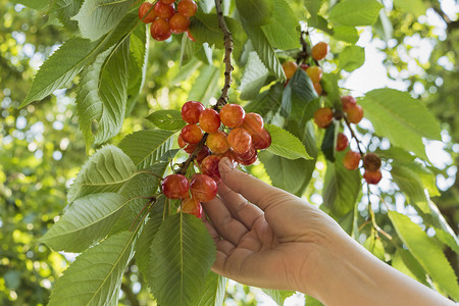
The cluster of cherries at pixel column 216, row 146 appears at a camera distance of 55.4 centimeters.
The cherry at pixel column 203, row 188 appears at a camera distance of 55.3 centimeters.
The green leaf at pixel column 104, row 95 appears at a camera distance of 60.5 centimeters.
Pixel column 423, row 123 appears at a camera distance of 76.6 centimeters.
